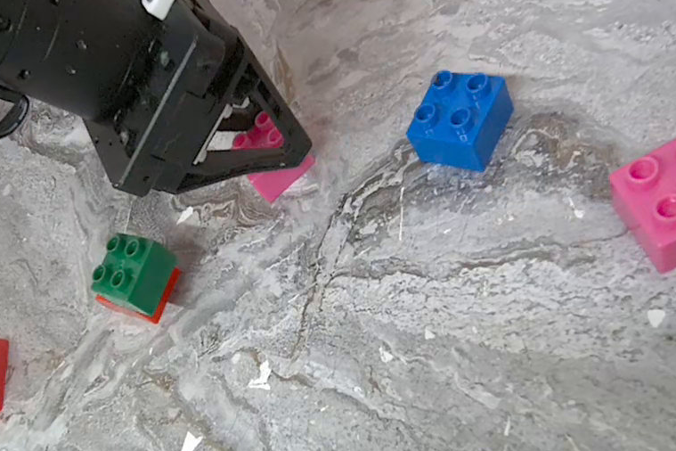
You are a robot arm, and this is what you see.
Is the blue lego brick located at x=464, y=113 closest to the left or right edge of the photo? right
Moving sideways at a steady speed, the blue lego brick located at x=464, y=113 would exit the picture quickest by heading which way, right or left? right
